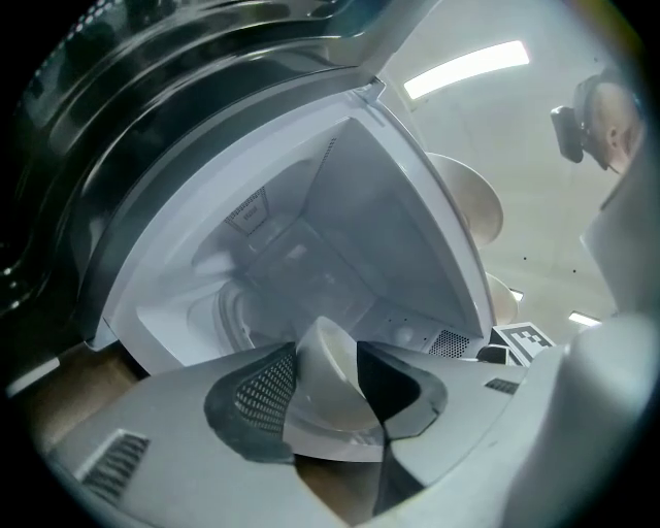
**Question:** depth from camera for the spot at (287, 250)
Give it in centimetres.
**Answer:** 32.0 cm.

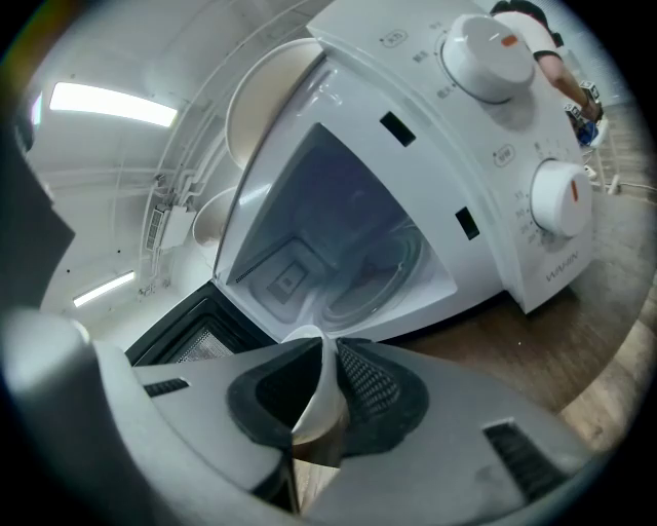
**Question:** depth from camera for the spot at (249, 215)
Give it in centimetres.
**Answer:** 14.7 cm.

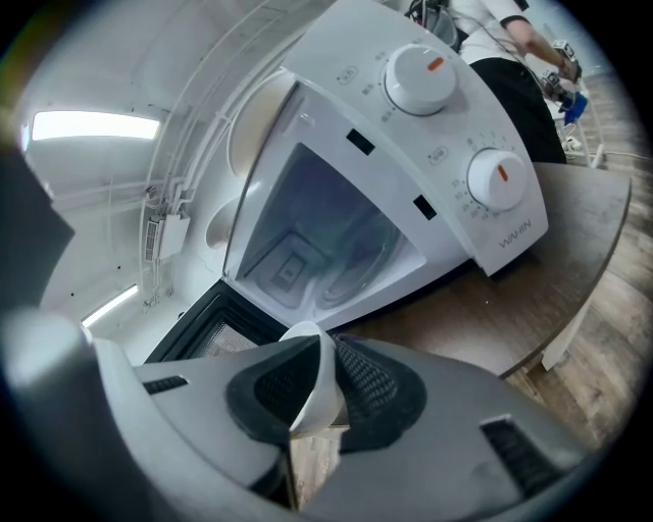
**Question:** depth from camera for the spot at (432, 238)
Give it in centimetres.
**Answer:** 13.3 cm.

